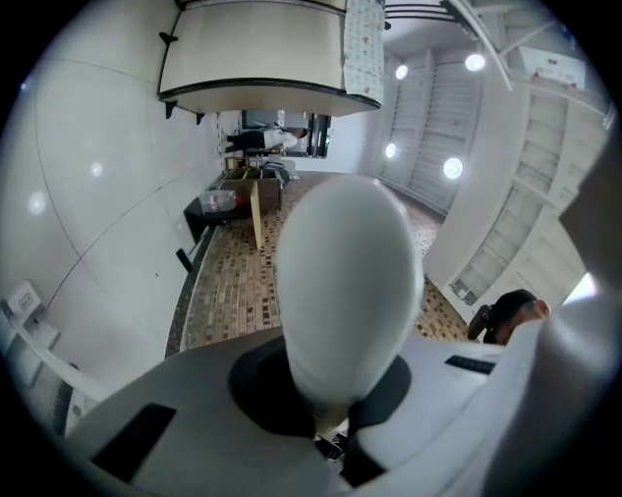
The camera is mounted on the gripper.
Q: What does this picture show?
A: A sideways fisheye view of an indoor room, with a rounded white object close to the camera and people in the background.
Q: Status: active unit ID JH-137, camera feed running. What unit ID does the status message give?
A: JH-137
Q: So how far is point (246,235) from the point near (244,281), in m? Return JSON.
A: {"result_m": 0.76}
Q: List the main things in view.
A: Rounded white object, brown tiled surface, ceiling lights, shelves, glossy floor, cream-colored furniture, people
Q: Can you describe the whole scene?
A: The room appears turned on its side, with a glossy white floor on the left and bright round ceiling lights on the right. A large rounded white object fills the center, in front of a surface patterned with small brown and tan tiles or bricks. A person in a dark cap is at the lower right, and another person in a white top is farther back.
